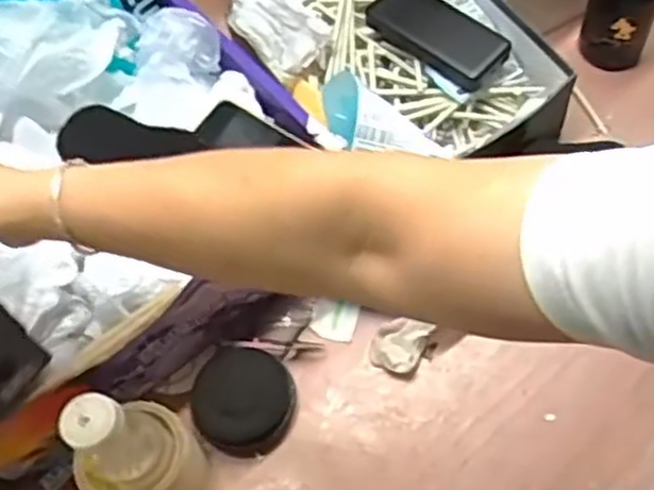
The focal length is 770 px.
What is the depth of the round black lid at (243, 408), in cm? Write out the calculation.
Edge pixels: (242, 345), (242, 458)
Real span ≈ 10.3 cm
Span in pixels = 458 - 345 = 113 px
Distance from the camera = focal length * real span / span in pixels = 770 * 10.3 / 113 = 70.2 cm
